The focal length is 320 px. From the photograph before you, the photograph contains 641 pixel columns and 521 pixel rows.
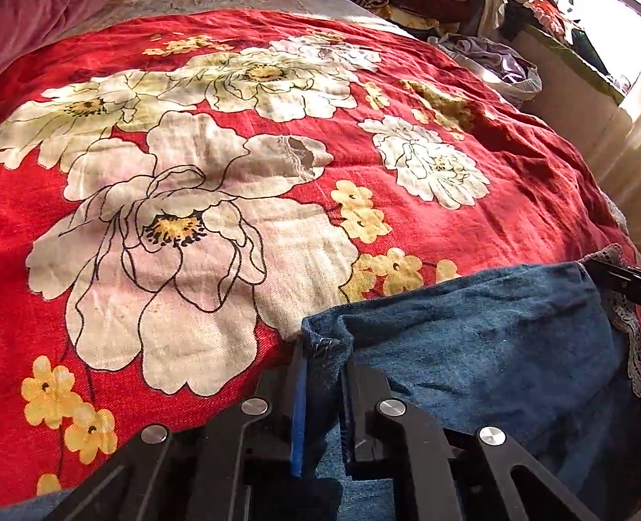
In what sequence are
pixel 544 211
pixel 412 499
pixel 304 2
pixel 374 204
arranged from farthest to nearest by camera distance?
pixel 304 2
pixel 544 211
pixel 374 204
pixel 412 499

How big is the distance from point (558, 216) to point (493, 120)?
0.130 meters

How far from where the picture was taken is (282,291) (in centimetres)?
13.4

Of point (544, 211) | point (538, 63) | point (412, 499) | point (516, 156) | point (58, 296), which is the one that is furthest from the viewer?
point (538, 63)

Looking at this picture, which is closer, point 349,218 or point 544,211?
point 349,218

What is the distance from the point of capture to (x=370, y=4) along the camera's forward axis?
1.118m

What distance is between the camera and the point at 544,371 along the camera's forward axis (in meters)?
0.126

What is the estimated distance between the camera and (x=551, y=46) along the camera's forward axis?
108.3cm

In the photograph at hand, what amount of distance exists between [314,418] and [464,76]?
21.12 inches

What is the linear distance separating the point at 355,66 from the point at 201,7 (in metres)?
0.461

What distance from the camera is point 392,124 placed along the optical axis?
0.827 ft

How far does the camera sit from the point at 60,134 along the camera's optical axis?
5.66 inches

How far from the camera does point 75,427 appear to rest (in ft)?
0.261

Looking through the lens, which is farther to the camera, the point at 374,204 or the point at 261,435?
the point at 374,204

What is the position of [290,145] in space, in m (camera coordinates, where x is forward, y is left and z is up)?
(0.189, 0.018, 0.070)

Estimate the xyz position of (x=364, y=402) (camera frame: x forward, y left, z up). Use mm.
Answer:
(81, -12, -38)

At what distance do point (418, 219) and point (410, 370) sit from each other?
97 millimetres

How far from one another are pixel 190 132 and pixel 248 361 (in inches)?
5.59

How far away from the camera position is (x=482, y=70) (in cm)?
109.4

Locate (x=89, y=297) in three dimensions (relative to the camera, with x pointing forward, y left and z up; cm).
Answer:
(10.8, 9.5, -1.4)

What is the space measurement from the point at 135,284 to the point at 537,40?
6.598 ft

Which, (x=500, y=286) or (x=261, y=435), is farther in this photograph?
(x=500, y=286)

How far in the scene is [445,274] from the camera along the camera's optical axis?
0.539 feet
